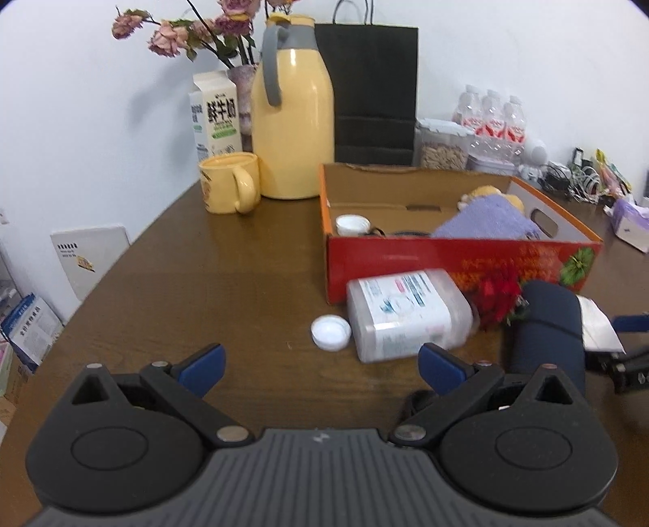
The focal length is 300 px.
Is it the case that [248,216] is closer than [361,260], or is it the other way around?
[361,260]

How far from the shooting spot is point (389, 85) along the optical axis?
0.497m

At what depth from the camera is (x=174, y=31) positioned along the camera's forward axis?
0.340m

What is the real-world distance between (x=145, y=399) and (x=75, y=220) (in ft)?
3.568

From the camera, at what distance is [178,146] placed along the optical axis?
0.675 metres

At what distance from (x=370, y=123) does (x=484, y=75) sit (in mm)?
355

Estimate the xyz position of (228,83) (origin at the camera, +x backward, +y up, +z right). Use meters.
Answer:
(-0.470, 0.352, -0.177)

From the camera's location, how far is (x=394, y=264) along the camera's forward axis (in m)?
0.245

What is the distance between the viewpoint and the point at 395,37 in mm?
438

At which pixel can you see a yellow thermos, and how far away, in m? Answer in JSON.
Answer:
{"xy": [292, 118], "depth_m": 0.415}

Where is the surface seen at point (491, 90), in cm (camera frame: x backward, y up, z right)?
(-55.4, 44.0, 41.0)

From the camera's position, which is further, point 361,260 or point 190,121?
point 190,121

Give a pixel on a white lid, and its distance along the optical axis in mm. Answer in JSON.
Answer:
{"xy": [331, 331], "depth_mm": 233}

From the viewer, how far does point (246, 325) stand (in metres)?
0.253

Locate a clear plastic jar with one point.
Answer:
[406, 314]

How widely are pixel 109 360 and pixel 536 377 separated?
29.3 centimetres

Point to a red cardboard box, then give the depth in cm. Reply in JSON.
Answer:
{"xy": [446, 256], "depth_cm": 24.1}

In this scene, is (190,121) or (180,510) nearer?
(180,510)

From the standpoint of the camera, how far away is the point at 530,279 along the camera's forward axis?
26.1 cm

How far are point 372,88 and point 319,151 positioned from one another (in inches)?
7.72

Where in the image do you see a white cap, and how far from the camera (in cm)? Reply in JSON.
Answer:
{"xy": [352, 224], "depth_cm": 37.0}

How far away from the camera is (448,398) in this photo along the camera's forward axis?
74mm
